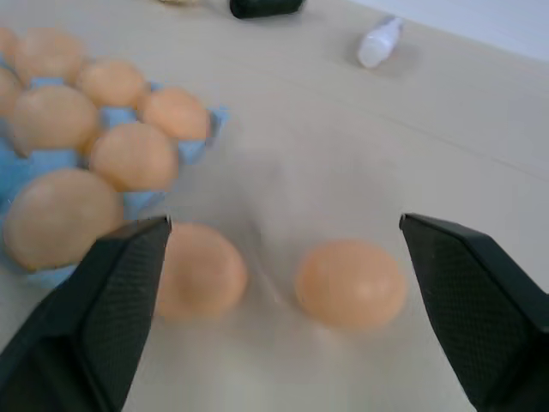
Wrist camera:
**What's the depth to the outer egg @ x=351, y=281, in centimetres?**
14.8 cm.

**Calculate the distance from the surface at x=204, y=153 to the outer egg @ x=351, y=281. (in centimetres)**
13.5 cm.

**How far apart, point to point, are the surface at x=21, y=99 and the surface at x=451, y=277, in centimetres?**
21.0 cm.

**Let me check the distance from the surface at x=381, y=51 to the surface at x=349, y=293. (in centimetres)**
31.2 cm.

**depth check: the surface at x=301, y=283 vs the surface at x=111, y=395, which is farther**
The surface at x=301, y=283.

